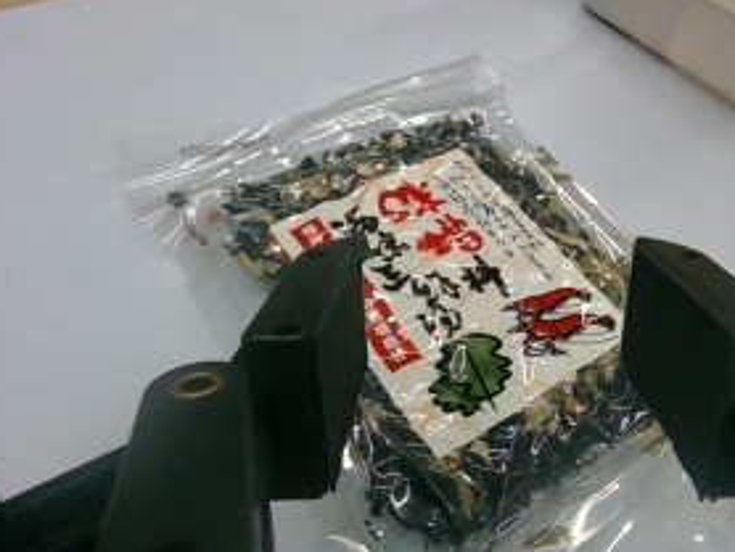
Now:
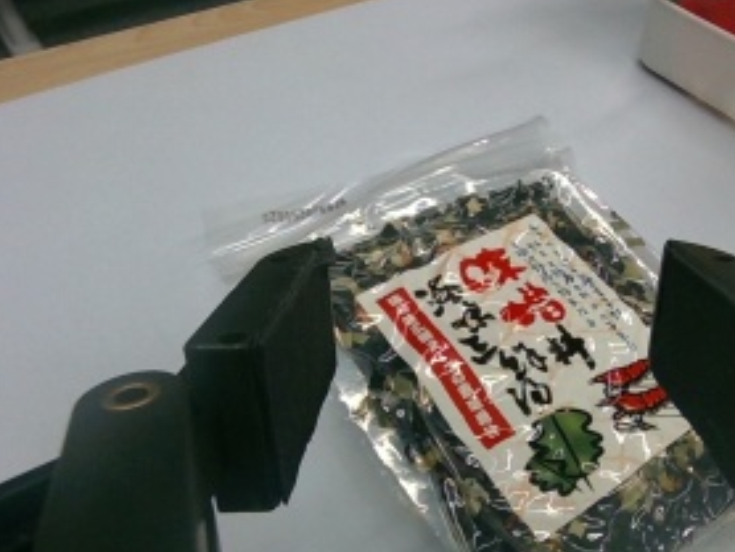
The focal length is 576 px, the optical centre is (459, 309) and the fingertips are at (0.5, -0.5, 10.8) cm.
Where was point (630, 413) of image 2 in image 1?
[541, 338]
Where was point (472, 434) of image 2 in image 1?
[378, 357]
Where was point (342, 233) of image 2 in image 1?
[260, 166]
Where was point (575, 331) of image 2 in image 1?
[491, 260]
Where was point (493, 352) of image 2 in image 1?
[405, 280]
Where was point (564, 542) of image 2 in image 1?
[464, 460]
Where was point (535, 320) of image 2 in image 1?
[451, 250]
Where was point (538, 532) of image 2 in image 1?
[437, 450]
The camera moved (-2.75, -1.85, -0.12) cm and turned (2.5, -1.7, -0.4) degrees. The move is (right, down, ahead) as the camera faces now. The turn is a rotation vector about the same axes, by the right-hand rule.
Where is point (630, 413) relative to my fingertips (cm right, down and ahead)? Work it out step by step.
In image 1: (541, 338)
Lens distortion: small
Without the rotation = (541, 338) rotated by (-2.5, 1.7, 0.4) degrees = (559, 364)
Parallax in x = 559 - 630 = -71 px
Pixels from centre = 559 - 459 = 100 px
Depth = (focal length * move right - pixels from centre * move ahead) / parallax = (576 * (-2.75) - 100 * (-0.12)) / (-71) = (-1584 - (-12)) / (-71) = -1572 / (-71) = 22.1 cm
Right of the camera = (x - centre x) * depth / focal length = (630 - 459) * 22.1 / 576 = 6.6 cm
Down from the camera = (y - centre y) * depth / focal length = (413 - 309) * 22.1 / 576 = 4.0 cm
Offset = (right, down, depth) - fingertips = (6.6, 4.0, 22.1) - (0.5, -0.5, 10.8) = (6.1, 4.5, 11.3) cm
Between the fingers? no
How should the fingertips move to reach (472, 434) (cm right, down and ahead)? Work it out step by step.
In image 1: (378, 357)
Lens distortion: small
Without the rotation = (378, 357) rotated by (-2.5, 1.7, 0.4) degrees = (395, 382)
Parallax in x = 395 - 472 = -77 px
Pixels from centre = 395 - 459 = -64 px
Depth = (focal length * move right - pixels from centre * move ahead) / parallax = (576 * (-2.75) - (-64) * (-0.12)) / (-77) = (-1584 - 7.68) / (-77) = -1591.68 / (-77) = 20.7 cm
Right of the camera = (x - centre x) * depth / focal length = (472 - 459) * 20.7 / 576 = 0.5 cm
Down from the camera = (y - centre y) * depth / focal length = (434 - 309) * 20.7 / 576 = 4.5 cm
Offset = (right, down, depth) - fingertips = (0.5, 4.5, 20.7) - (0.5, -0.5, 10.8) = (0.0, 5.0, 9.9) cm
Between the fingers? no
